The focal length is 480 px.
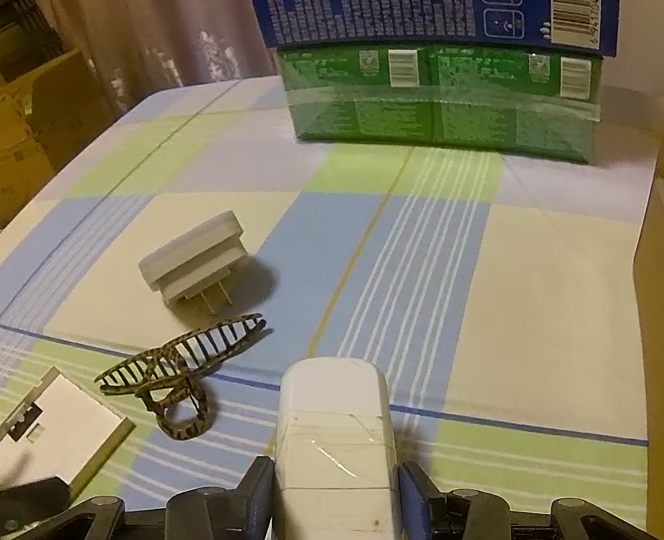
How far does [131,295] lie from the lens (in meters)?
0.329

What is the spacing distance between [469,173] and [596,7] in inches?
6.58

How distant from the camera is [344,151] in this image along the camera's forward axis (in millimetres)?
419

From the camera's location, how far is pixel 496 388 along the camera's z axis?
22.1 cm

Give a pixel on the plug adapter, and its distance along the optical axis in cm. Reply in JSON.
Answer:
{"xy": [196, 263], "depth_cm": 26.6}

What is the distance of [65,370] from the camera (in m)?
0.285

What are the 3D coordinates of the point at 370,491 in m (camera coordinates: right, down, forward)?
(0.010, 0.059, 0.120)

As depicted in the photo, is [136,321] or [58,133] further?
[58,133]

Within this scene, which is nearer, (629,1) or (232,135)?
(232,135)

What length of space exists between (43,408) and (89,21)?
5.640 ft

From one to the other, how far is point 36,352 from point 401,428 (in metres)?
0.266

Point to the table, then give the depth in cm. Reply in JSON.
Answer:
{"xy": [533, 270], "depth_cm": 27.6}

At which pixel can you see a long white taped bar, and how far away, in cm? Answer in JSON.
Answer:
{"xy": [335, 426], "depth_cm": 13.9}

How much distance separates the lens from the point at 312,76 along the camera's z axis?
1.290ft

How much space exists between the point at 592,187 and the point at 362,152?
7.60 inches

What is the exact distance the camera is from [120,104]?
5.535ft

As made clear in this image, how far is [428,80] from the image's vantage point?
1.178 feet

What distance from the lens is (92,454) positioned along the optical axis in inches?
9.13

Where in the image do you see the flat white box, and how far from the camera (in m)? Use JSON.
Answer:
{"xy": [72, 426], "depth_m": 0.249}

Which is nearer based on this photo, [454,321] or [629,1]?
[454,321]

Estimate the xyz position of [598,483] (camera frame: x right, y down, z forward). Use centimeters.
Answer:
(11.7, 8.8, 17.3)
